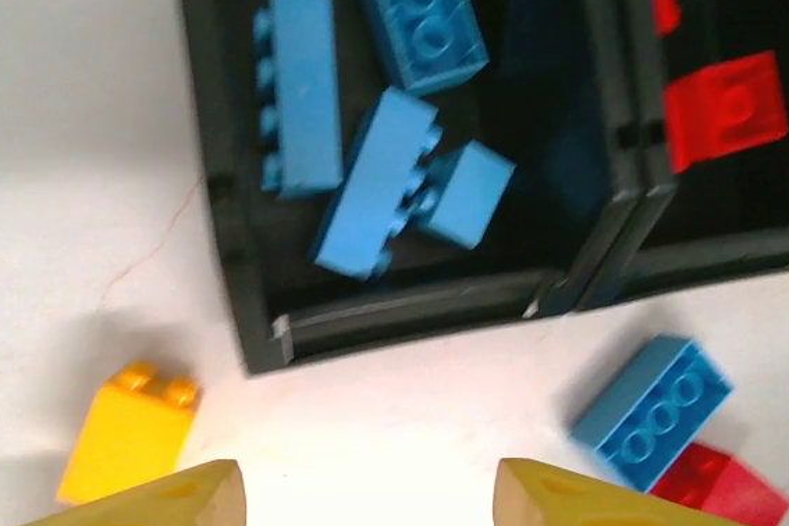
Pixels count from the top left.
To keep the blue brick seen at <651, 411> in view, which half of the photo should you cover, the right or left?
left
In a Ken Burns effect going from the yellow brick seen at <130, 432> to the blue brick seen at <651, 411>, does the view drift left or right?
right
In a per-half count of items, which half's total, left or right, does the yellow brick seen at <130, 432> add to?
left
